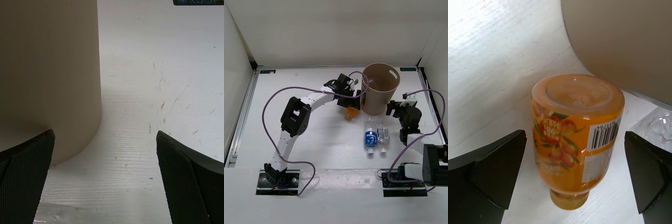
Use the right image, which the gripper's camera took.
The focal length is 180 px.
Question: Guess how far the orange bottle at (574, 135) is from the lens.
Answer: 0.103 m

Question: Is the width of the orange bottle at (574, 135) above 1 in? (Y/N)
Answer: Y

